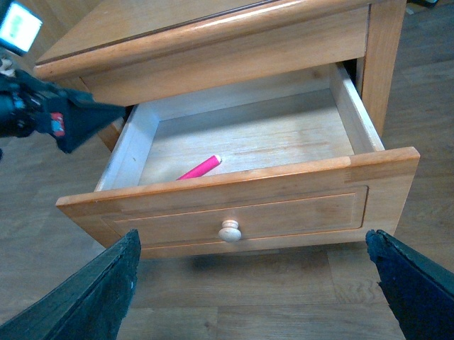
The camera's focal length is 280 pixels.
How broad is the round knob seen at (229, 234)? 2.1cm.
